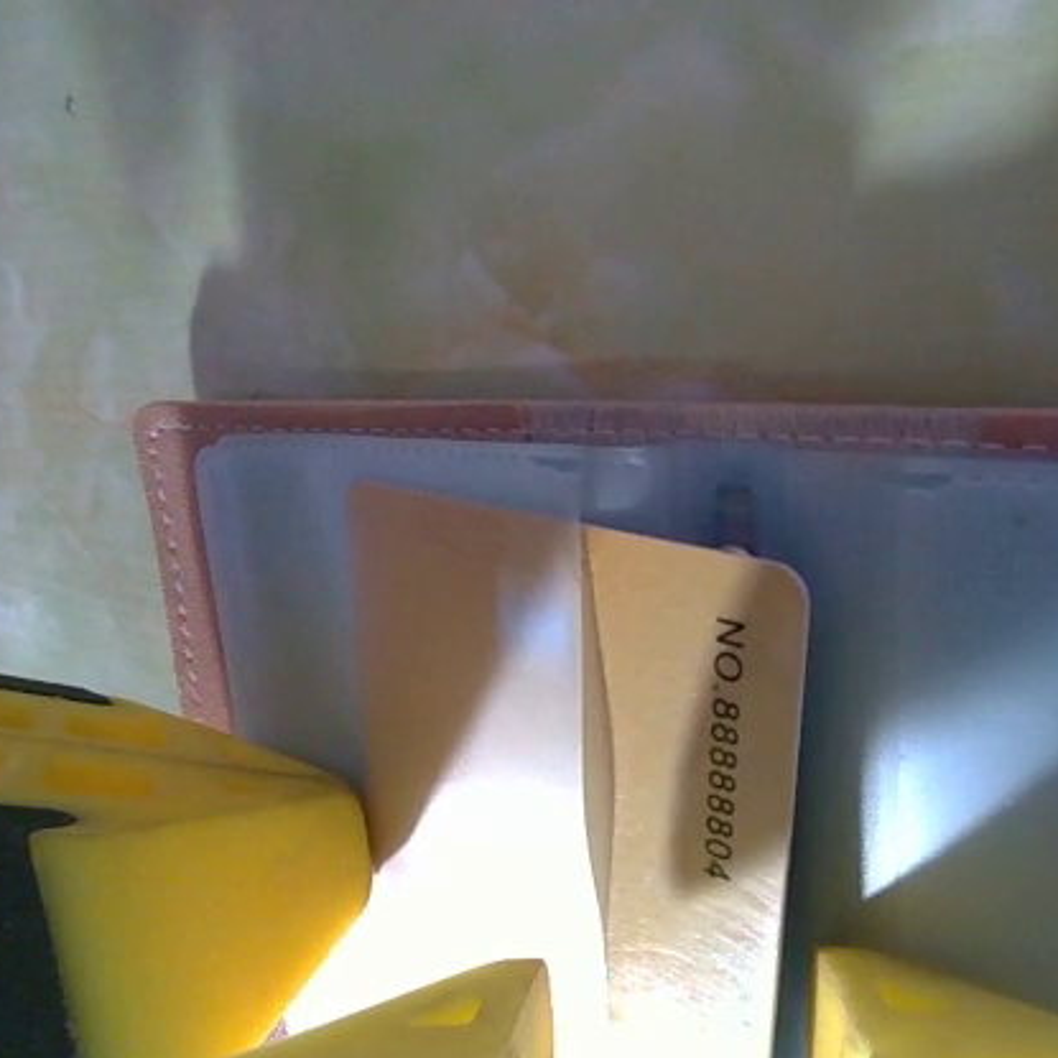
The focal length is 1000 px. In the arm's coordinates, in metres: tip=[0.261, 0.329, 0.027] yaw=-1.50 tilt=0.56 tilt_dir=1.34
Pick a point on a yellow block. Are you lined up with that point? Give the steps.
Yellow block: at (121, 855)
Going straight down, the gripper lands at: (718, 961)
Gap right in the picture ≈ -0.039 m
Gap up in the picture ≈ 0.019 m
Picture right, in the arm's axes = (cos(yaw), sin(yaw)) = (cos(-1.50), sin(-1.50)) = (0.071, -0.997)
Picture up, in the arm's axes = (-sin(yaw), cos(yaw)) = (0.997, 0.071)
Move = gap right × picture right + gap up × picture up = -0.039 × (0.071, -0.997) + 0.019 × (0.997, 0.071) = (0.016, 0.040) m
Target = tip + move = (0.261, 0.329) + (0.016, 0.040) = (0.277, 0.369) m
Length of the move = √(0.016² + 0.040²) = 0.043 m
Lined up (within 0.02 m)? 0.043 ≥ 0.02, so no
